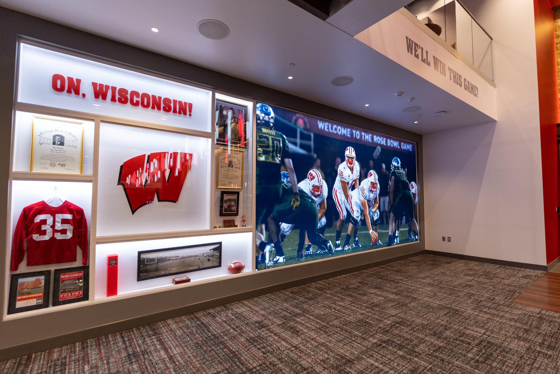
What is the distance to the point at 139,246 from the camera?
309cm

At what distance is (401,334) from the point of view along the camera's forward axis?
2.75m

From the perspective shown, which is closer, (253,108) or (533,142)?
(253,108)

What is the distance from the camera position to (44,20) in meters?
2.59

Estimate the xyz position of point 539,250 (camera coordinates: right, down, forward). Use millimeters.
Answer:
(5118, 1252, 5344)

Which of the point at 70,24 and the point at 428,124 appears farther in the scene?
the point at 428,124

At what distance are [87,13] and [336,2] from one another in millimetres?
2269

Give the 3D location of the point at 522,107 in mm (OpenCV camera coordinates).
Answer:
(4934, -1619, 5523)

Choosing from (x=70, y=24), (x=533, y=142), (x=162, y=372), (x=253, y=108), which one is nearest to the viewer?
(x=162, y=372)

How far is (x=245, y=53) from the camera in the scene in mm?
3170

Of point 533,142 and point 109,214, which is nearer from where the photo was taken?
point 109,214

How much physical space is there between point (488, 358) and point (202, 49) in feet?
13.6

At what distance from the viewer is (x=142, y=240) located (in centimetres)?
307

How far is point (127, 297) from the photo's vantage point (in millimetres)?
2893

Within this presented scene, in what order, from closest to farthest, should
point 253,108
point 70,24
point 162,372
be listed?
point 162,372, point 70,24, point 253,108

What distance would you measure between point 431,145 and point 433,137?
214mm

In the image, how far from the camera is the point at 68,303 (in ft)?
8.65

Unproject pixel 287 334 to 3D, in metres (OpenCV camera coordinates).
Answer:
(0.07, 1.50, 2.75)

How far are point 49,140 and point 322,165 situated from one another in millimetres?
3808

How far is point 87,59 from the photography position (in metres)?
2.84

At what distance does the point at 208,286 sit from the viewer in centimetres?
344

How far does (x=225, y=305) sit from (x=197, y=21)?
327 cm

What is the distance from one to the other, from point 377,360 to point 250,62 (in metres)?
3.43
